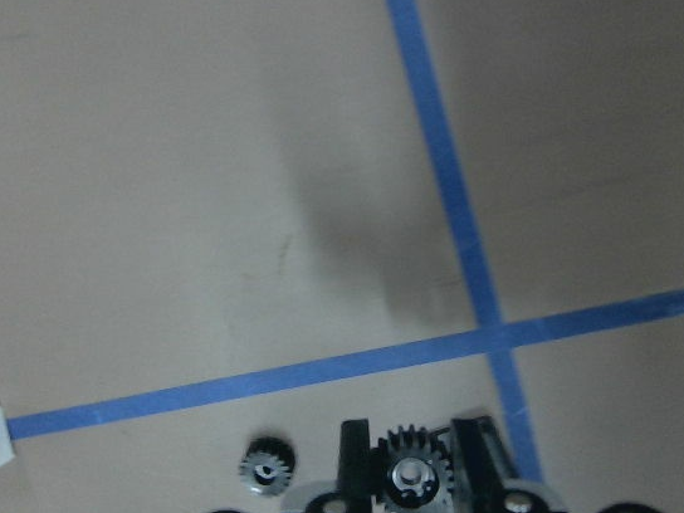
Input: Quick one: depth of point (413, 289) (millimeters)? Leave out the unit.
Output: 226
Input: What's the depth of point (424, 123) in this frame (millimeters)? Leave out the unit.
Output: 212
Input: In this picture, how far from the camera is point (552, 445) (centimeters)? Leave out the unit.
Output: 23.2
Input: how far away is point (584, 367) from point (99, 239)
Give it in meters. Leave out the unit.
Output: 0.198
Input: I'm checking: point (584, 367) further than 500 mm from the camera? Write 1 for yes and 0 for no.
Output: 0
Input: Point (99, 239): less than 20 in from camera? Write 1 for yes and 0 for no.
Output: 1
